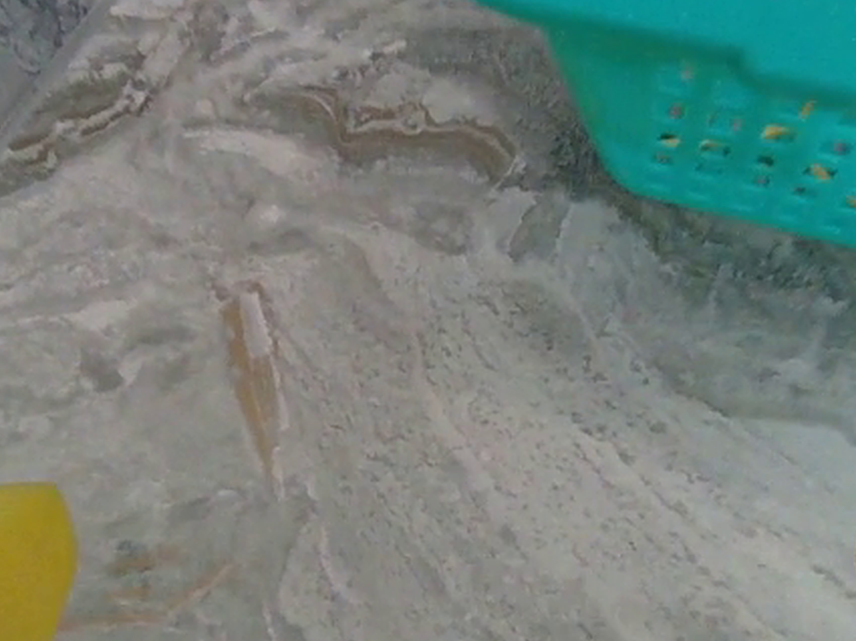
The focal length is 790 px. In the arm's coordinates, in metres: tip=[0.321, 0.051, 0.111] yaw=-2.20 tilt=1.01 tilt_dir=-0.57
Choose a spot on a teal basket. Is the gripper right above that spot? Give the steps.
Teal basket: at (834, 105)
Going straight down, the gripper lands at: (505, 619)
Offset right in the image ~ 0.053 m
Offset up in the image ~ 0.052 m
Image right, in the arm's axes = (cos(yaw), sin(yaw)) = (cos(-2.20), sin(-2.20)) = (-0.589, -0.808)
Image up, in the arm's axes = (-sin(yaw), cos(yaw)) = (0.808, -0.589)
Move = offset right * image right + offset up * image up = 0.053 * (-0.589, -0.808) + 0.052 * (0.808, -0.589) = (0.011, -0.073) m
New position = tip + move = (0.321, 0.051) + (0.011, -0.073) = (0.332, -0.022) m
Distance to move = sqrt(0.011**2 + (-0.073)**2) = 0.074 m
Lined up (within 0.02 m)? 0.074 >= 0.02, so no
